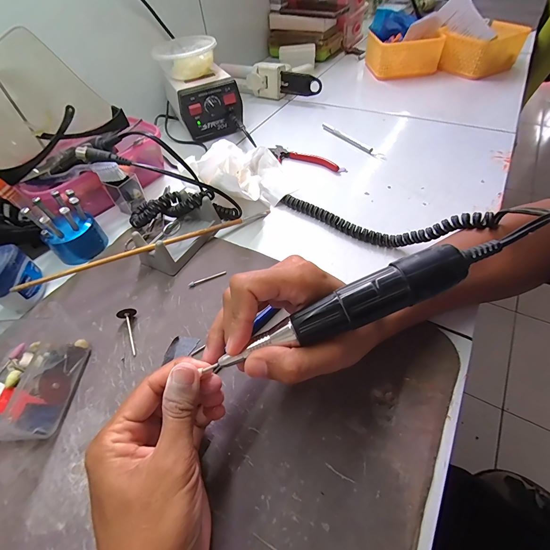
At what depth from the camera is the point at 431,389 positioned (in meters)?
0.238

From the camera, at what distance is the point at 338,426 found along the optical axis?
0.743 feet

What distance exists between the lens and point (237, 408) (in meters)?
0.240

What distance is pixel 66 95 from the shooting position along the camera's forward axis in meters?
0.403

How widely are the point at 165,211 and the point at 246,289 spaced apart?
0.258 metres

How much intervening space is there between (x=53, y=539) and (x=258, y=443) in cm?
14.5

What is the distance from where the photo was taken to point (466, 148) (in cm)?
45.9

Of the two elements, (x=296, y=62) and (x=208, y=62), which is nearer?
(x=208, y=62)

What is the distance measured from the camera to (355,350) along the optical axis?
0.200m

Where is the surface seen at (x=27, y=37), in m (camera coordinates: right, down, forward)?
(-0.294, -0.282, 0.356)

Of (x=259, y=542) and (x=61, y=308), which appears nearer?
(x=259, y=542)

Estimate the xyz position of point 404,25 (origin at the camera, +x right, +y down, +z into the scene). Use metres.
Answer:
(0.275, -0.531, 0.639)

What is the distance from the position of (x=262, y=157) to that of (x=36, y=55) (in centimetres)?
30.0

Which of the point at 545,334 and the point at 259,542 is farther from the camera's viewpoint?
the point at 545,334

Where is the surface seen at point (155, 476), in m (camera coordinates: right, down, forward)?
(-0.062, 0.105, 0.156)

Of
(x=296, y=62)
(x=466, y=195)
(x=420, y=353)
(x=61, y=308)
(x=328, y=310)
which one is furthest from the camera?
(x=296, y=62)

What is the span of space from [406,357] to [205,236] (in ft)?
0.838

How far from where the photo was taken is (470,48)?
0.570m

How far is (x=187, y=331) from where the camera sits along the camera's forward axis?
289 millimetres

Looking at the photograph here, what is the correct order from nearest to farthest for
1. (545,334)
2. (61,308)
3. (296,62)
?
1. (61,308)
2. (296,62)
3. (545,334)

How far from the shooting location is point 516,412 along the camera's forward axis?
1021mm

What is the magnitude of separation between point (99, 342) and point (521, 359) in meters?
1.260

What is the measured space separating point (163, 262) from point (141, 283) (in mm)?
35
